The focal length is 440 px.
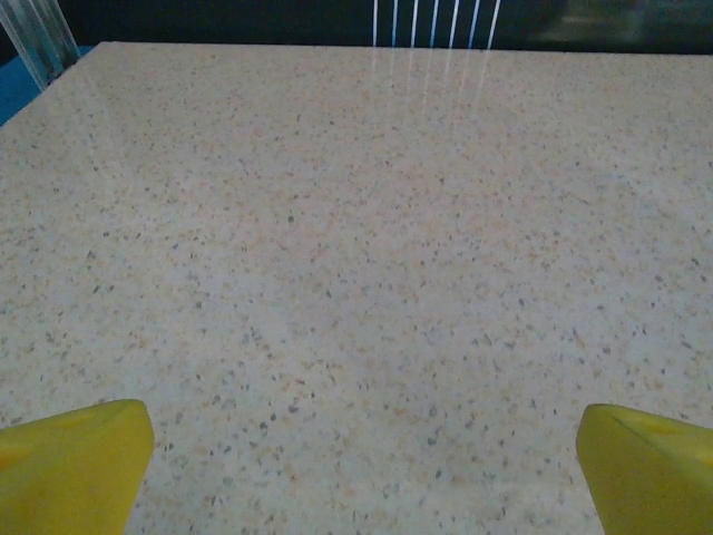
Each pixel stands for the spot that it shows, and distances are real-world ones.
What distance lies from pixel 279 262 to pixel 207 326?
0.154ft

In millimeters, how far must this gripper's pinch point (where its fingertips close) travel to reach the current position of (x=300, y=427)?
77

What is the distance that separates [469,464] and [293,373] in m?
0.075

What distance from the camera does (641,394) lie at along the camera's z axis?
0.170m

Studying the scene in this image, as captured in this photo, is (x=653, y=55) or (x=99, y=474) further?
(x=653, y=55)

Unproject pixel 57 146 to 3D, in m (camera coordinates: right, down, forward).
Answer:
(-0.203, -0.082, 0.292)

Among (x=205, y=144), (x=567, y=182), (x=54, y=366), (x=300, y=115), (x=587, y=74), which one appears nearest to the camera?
(x=54, y=366)

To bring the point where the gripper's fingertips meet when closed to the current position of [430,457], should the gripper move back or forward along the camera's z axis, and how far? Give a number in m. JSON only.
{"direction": "forward", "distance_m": 0.062}

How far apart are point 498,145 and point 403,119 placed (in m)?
0.070

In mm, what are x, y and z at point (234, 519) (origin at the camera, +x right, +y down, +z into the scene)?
(-40, 83, 141)

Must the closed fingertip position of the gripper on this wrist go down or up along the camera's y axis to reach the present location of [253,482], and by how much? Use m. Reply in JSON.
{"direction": "down", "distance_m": 0.040}

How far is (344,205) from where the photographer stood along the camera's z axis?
248 millimetres

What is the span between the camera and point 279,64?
1.242 ft

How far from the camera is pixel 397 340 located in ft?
0.615

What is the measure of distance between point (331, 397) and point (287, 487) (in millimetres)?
36

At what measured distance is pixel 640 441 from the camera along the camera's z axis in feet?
0.241

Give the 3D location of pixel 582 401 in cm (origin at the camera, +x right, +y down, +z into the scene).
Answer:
(8.8, 5.3, 16.8)

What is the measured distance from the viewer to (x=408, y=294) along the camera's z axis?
8.05 inches

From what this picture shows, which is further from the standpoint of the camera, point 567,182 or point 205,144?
point 205,144

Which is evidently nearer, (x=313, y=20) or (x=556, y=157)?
(x=556, y=157)

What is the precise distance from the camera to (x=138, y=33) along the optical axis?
0.427 m

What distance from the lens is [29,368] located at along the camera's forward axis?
17.9cm

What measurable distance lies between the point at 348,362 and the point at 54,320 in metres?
0.136

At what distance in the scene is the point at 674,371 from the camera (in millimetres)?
177

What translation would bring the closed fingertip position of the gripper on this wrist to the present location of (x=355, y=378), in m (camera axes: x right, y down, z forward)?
(-0.001, 0.011, 0.082)

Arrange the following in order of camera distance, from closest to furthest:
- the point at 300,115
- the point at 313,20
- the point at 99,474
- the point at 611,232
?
the point at 99,474
the point at 611,232
the point at 300,115
the point at 313,20

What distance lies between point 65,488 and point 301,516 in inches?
3.60
